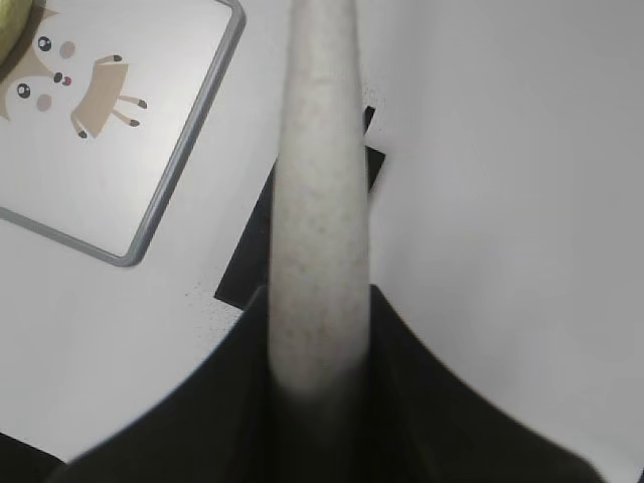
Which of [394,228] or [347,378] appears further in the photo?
[394,228]

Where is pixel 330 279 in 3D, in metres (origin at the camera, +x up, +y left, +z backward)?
(-0.010, -0.001, -0.089)

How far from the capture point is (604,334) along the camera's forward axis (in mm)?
407

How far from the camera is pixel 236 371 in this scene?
0.08 metres

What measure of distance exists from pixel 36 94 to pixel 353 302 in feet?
1.22

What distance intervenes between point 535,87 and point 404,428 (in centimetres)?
39.0

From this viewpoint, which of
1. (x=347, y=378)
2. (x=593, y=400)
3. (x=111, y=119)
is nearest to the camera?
(x=347, y=378)

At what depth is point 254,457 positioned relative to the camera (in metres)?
0.07

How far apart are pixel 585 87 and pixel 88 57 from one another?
0.39m

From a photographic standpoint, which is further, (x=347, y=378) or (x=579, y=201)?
(x=579, y=201)

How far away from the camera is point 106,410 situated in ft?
1.27

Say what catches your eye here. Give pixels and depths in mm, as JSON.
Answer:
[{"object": "knife", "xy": [319, 182], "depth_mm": 89}]

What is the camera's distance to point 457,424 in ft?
0.22

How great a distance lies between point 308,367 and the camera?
0.291 ft

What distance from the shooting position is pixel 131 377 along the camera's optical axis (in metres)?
0.39

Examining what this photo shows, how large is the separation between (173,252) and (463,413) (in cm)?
34.5

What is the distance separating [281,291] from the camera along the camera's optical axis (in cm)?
9.2

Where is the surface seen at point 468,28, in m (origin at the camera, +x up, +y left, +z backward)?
(0.153, -0.113, -0.391)
